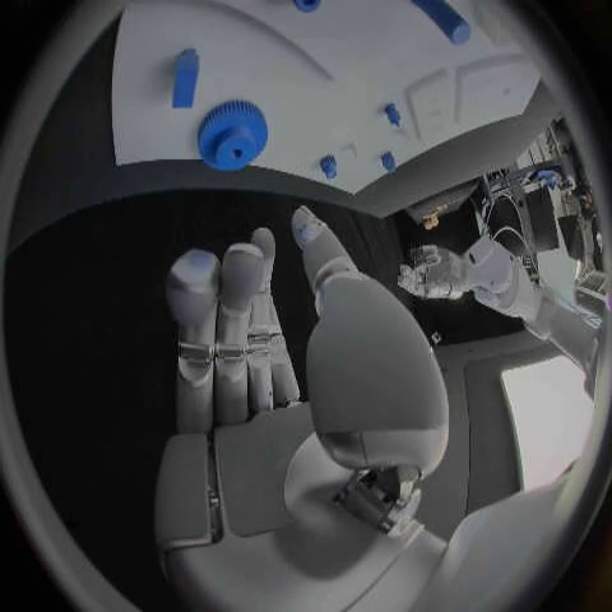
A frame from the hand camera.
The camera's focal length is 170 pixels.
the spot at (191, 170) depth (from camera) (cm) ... 13.8
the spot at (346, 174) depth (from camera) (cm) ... 25.5
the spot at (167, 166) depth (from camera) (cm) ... 11.5
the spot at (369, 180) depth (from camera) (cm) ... 29.9
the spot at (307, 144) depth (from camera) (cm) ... 16.8
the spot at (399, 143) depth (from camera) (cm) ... 19.1
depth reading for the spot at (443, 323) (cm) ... 214.0
